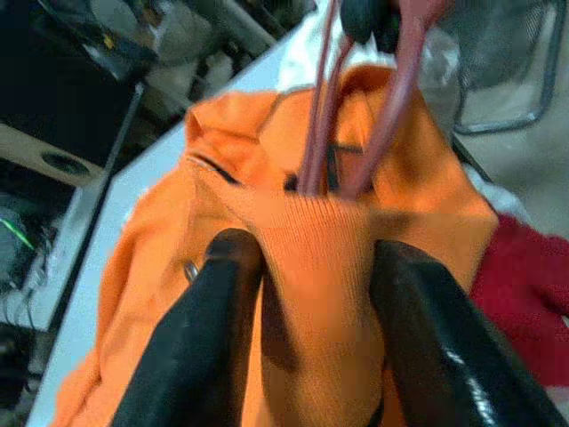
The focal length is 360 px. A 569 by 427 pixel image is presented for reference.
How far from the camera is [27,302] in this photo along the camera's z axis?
974 mm

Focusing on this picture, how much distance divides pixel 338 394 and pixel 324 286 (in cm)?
2.7

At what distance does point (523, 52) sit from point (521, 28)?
0.063m

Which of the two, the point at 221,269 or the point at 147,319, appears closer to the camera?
the point at 221,269

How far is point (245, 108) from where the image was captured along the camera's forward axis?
30.7cm

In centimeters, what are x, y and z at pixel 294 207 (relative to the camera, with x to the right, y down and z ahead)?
(0.2, -0.2, 7.9)

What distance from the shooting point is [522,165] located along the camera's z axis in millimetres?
889

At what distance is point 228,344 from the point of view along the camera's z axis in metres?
0.061

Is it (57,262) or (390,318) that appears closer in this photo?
(390,318)

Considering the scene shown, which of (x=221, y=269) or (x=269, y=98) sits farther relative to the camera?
(x=269, y=98)

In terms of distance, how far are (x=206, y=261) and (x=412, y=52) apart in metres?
0.069

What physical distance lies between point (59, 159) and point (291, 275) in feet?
3.372

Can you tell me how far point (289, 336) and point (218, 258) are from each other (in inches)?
1.02

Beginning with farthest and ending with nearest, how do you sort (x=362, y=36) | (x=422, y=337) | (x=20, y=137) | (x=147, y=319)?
(x=20, y=137)
(x=147, y=319)
(x=362, y=36)
(x=422, y=337)

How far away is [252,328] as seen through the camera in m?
0.074

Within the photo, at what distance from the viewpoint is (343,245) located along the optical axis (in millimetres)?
81

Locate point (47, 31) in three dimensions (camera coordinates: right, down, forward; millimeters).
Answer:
(-595, -467, 894)

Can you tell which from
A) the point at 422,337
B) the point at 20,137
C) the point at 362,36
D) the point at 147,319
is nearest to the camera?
the point at 422,337

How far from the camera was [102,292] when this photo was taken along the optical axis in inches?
14.67

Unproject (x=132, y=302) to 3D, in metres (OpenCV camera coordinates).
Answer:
(-0.124, 0.068, 0.291)

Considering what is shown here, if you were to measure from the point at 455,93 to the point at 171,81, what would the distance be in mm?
943

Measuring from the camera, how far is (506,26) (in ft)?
2.989

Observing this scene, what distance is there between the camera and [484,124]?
97.6 centimetres
